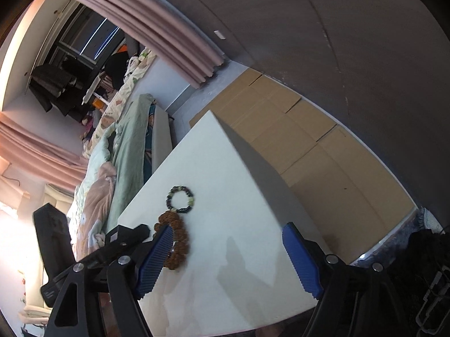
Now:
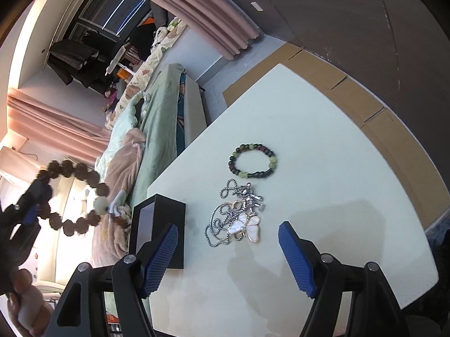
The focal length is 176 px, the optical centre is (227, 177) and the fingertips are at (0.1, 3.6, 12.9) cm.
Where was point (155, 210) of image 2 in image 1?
[118, 239]
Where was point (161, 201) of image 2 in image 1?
[123, 231]
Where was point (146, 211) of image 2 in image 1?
[113, 239]
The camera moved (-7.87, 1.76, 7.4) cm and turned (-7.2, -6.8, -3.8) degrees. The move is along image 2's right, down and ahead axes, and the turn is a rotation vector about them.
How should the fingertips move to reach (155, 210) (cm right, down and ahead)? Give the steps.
Match in image 1: (118, 239)
Lens distortion: too large to triangulate
Depth by eye ≈ 25.3 cm
Right of the camera ≈ -11.0 cm
Down from the camera ≈ 5.2 cm
From the fingertips = (right, down, depth) − fingertips = (-11.0, 5.2, 25.3) − (0.1, 3.6, 12.9) = (-11.1, 1.6, 12.4) cm
Would closing now pinch that exact spot? no
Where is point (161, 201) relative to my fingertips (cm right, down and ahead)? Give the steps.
Match in image 1: (123, 231)
Lens distortion: too large to triangulate
Depth by eye ≈ 26.7 cm
Right of the camera ≈ -10.5 cm
Down from the camera ≈ 3.8 cm
From the fingertips = (right, down, depth) − fingertips = (-10.5, 3.8, 26.7) − (0.1, 3.6, 12.9) = (-10.6, 0.2, 13.8) cm
Would closing now pinch that exact spot? no
